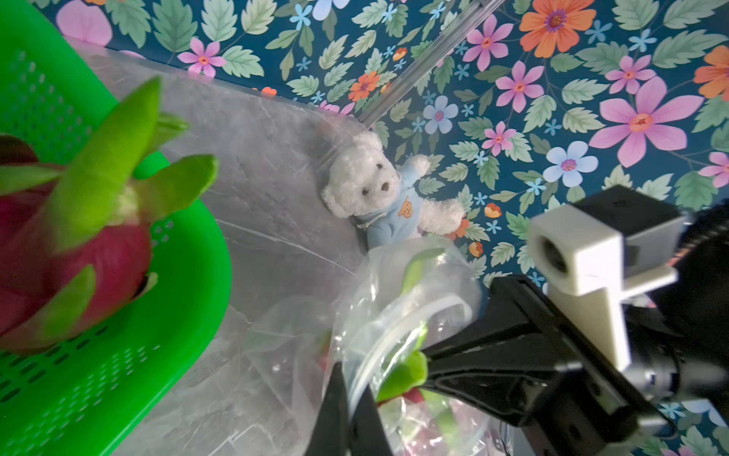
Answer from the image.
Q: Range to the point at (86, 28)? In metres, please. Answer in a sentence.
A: The point at (86, 28) lies at roughly 0.276 metres from the camera.
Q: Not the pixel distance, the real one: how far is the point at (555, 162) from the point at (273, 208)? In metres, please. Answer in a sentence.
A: The point at (555, 162) and the point at (273, 208) are 0.603 metres apart.
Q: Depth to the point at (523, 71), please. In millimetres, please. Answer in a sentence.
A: Measured from the camera, the point at (523, 71) is 557 millimetres away.
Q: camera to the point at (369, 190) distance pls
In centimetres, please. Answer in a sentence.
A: Along the camera's viewing axis, the point at (369, 190) is 42.1 centimetres out.
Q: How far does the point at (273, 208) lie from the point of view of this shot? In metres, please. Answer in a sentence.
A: Seen from the camera, the point at (273, 208) lies at a depth of 0.357 metres.
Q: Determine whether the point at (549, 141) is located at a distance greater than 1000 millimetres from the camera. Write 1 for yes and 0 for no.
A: 0
